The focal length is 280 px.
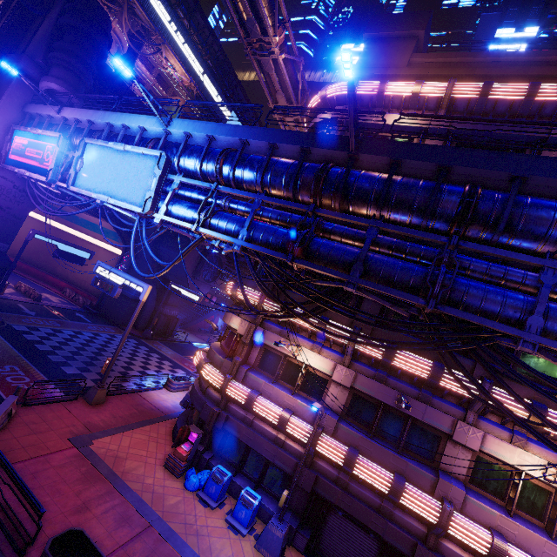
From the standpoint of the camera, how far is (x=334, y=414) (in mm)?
12695

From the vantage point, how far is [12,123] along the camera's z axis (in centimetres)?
2084

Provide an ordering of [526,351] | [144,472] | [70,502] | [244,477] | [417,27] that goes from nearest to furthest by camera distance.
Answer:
[526,351]
[70,502]
[144,472]
[244,477]
[417,27]

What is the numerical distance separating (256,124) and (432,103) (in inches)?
2239

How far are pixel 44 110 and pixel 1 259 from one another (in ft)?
40.0

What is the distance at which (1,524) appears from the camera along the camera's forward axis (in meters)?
8.01

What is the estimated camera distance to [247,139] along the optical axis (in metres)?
12.1

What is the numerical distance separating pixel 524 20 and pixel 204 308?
109458 millimetres

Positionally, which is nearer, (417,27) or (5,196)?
(417,27)

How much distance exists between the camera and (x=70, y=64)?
806 inches

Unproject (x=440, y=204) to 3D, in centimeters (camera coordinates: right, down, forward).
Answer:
(518, -235, 889)

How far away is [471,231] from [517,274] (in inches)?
81.0

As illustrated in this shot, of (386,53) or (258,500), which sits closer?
(258,500)

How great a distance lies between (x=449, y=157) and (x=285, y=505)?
14.3m

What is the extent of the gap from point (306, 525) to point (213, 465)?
4.98m

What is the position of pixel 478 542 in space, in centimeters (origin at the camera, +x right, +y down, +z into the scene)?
(678, 897, 945)

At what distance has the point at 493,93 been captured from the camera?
1345 cm

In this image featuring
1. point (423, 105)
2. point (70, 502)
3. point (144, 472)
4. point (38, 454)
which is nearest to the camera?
point (70, 502)

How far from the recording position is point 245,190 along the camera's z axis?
12.8 metres

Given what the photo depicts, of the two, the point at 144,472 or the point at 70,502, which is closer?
the point at 70,502

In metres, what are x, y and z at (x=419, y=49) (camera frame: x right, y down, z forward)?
(9.75, -15.81, 19.20)

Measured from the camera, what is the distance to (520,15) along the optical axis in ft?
239

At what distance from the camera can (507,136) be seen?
13258 millimetres
